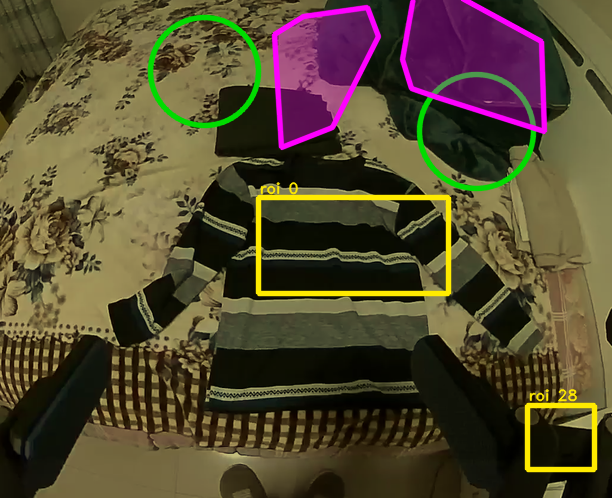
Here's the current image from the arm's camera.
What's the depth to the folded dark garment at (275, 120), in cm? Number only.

88.6

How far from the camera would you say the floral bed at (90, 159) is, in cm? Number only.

82.7

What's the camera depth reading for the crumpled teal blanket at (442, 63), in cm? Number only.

86.9

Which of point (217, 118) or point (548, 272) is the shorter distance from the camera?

point (548, 272)

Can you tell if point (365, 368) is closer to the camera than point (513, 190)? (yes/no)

Yes

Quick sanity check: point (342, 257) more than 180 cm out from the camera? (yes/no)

No

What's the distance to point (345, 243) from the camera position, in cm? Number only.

74.4

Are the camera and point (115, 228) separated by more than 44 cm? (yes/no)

Yes

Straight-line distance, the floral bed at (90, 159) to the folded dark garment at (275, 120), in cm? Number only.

50.9

